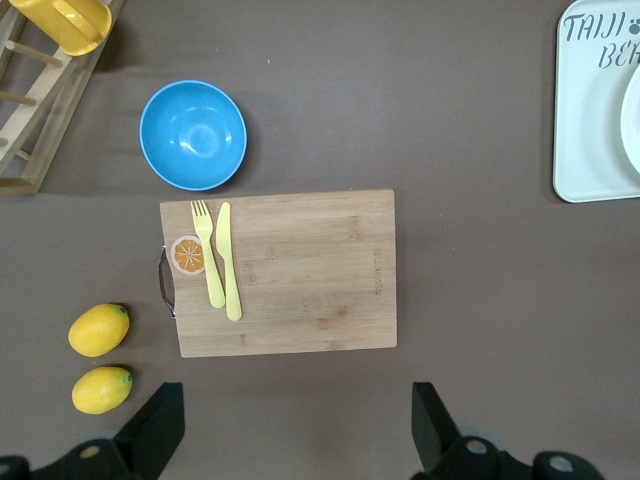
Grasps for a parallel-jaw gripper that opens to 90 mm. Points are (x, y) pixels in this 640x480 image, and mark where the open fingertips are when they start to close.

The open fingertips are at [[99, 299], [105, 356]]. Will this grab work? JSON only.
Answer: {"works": true}

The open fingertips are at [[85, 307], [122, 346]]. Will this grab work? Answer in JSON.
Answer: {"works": true}

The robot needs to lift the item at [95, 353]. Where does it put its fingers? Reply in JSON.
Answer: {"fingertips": [[84, 305], [123, 349]]}

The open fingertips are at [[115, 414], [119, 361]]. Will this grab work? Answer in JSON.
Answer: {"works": true}

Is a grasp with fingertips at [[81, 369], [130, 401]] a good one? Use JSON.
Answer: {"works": true}

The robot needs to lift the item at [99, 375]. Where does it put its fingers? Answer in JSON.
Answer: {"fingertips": [[79, 373], [127, 404]]}

